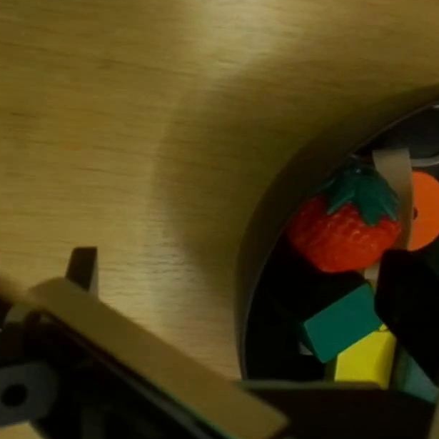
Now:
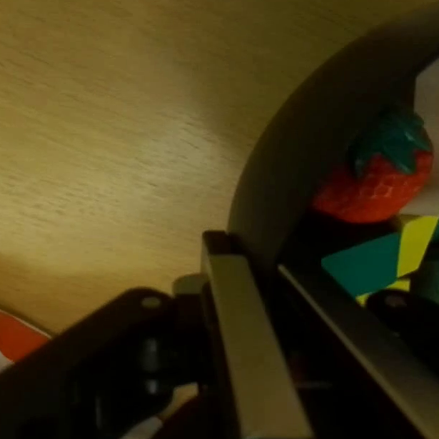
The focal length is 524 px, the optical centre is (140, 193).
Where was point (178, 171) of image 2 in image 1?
hidden
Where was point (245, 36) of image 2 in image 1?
hidden
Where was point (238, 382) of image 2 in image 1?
on the gripper
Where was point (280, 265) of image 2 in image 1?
on the gripper
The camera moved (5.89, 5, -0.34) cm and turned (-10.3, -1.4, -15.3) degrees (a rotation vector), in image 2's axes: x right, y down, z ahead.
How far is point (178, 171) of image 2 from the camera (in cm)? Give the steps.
In image 1: hidden, so can't triangulate
Depth by eye ≈ 27.3 cm
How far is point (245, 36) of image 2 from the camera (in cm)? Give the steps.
In image 1: hidden, so can't triangulate
Depth by eye ≈ 23.5 cm
